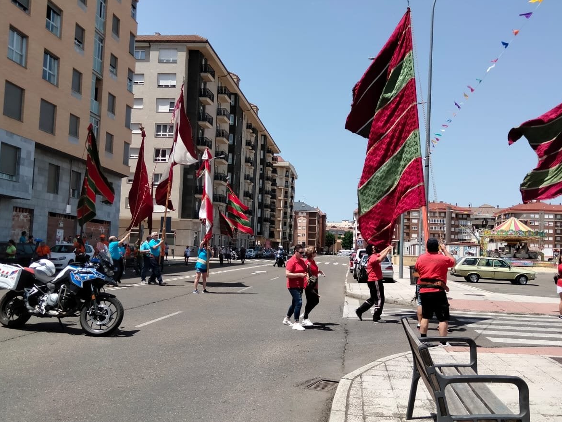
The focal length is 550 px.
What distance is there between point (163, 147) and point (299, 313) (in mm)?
48239

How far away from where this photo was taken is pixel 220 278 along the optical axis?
23476 millimetres

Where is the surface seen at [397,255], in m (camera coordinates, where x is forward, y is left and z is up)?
(55.64, -11.94, -4.57)

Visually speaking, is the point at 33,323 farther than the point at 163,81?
No

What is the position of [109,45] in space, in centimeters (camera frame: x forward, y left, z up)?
(3761, 1166, 1124)

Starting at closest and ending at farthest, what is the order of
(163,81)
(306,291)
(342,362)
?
(342,362) → (306,291) → (163,81)

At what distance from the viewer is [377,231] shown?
968cm

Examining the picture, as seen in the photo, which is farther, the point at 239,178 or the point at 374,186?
the point at 239,178

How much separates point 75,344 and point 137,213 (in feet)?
46.7

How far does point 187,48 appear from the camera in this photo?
59.0 metres

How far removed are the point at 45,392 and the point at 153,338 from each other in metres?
3.25

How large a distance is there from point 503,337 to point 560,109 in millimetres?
6194

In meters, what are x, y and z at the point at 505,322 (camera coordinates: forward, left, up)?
(12.68, -5.24, -2.61)

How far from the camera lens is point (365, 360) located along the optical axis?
7.62 metres

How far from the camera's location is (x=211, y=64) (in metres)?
63.4

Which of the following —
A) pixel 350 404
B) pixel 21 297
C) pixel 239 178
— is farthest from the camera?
pixel 239 178

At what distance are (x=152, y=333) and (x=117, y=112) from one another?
32.9 meters

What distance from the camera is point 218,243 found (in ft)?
231

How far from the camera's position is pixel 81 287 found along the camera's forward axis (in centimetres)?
865

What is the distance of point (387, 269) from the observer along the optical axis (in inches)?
969

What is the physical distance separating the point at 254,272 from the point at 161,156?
2849 cm

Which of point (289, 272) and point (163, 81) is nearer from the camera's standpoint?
point (289, 272)

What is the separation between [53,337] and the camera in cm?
833
